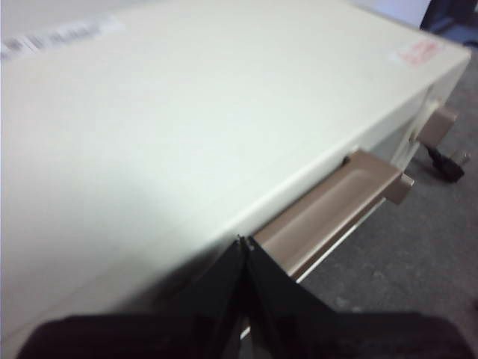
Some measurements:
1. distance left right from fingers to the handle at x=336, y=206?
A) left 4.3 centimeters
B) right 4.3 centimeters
B
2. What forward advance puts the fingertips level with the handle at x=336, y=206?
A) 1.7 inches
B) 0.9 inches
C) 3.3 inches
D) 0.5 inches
A
